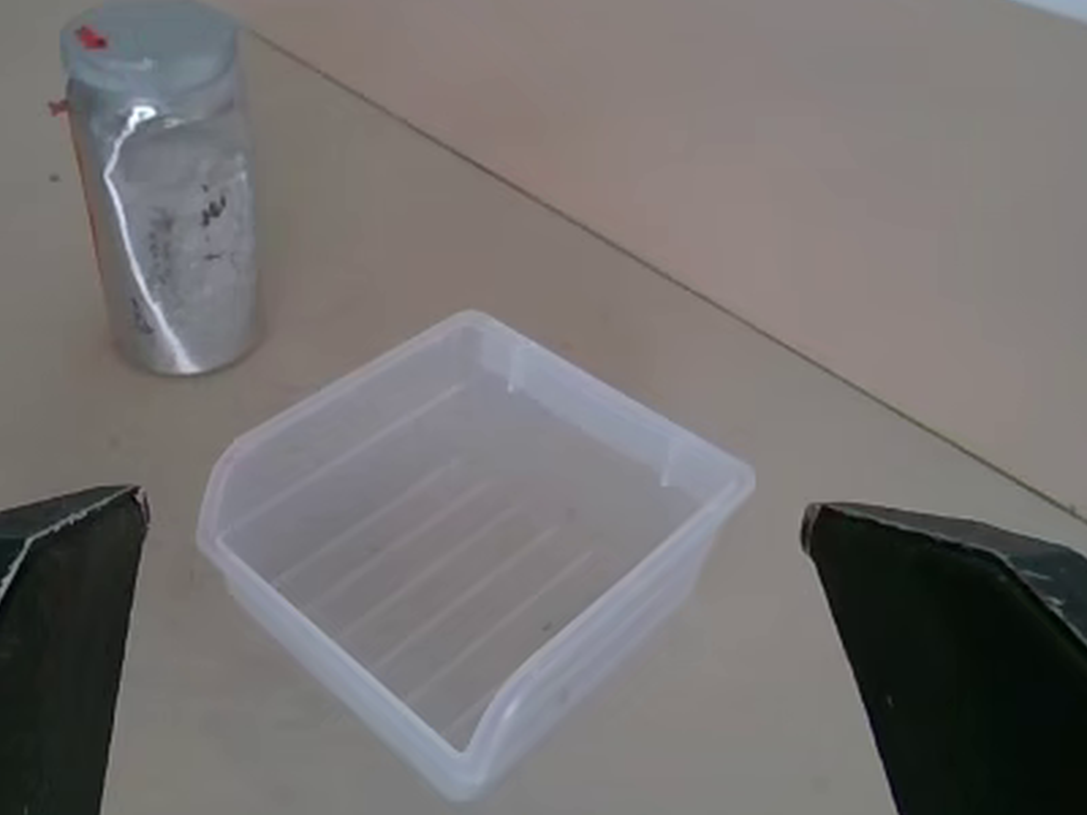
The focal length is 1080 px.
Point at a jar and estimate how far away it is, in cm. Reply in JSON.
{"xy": [156, 96], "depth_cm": 30.5}
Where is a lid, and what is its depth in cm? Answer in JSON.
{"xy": [126, 47], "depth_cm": 31.0}
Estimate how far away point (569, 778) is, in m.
0.26
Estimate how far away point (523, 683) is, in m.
0.24
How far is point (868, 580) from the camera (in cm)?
9.2
